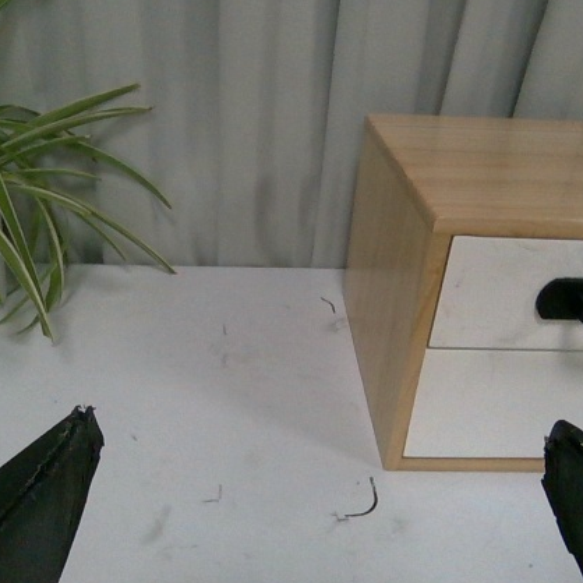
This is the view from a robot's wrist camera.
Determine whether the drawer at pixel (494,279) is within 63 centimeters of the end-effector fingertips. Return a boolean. true
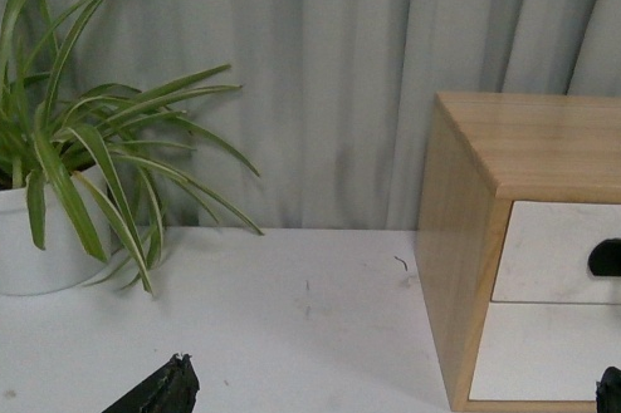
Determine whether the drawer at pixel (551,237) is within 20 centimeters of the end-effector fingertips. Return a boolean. false
